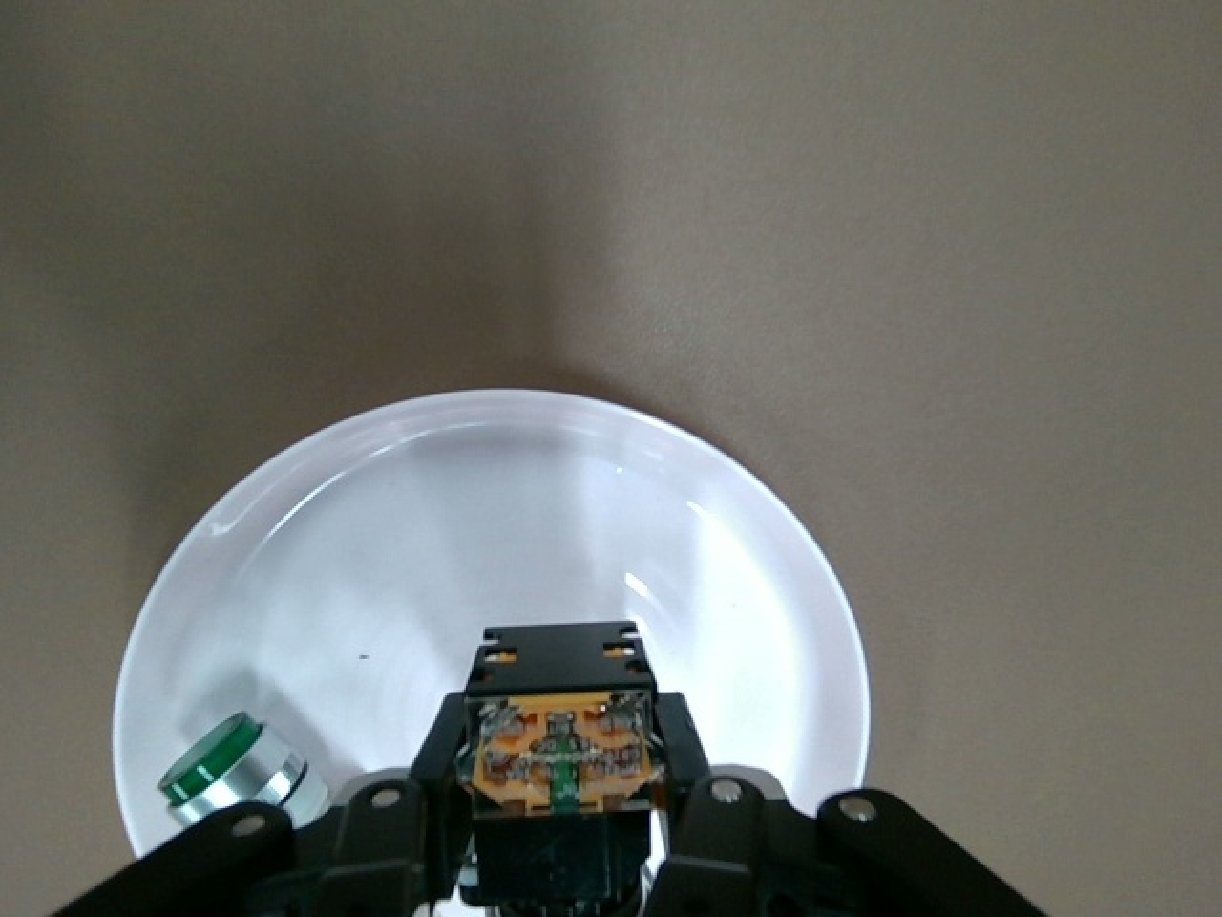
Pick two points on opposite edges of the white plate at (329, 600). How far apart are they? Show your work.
True size ≈ 16.6 cm
Opposite edges: (133, 634), (840, 588)
Size in pixels = √((840 − 133)² + (634 − 588)²) = 708 px
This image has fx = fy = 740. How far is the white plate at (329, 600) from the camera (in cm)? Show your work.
Distance = focal length × true size / size in pixels = 740 × 16.6 / 708 = 17.4 cm
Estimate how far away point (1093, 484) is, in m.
0.204
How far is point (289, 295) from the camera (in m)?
0.171
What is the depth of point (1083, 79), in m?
0.180
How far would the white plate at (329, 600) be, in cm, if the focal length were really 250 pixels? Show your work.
Distance = focal length × true size / size in pixels = 250 × 16.6 / 708 = 5.9 cm
